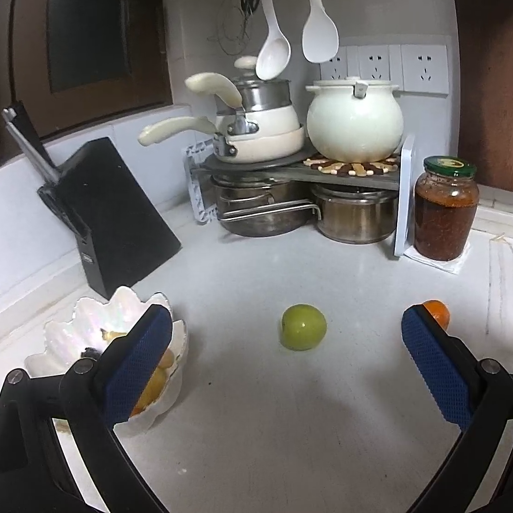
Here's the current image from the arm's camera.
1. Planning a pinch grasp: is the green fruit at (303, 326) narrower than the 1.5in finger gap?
no
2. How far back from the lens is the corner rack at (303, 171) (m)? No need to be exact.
0.42
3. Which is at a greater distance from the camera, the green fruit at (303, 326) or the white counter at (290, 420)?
green fruit
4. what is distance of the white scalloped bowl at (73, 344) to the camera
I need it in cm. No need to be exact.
24
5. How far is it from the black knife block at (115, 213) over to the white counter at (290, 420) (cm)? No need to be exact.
35
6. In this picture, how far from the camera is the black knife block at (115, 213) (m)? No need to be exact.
0.36
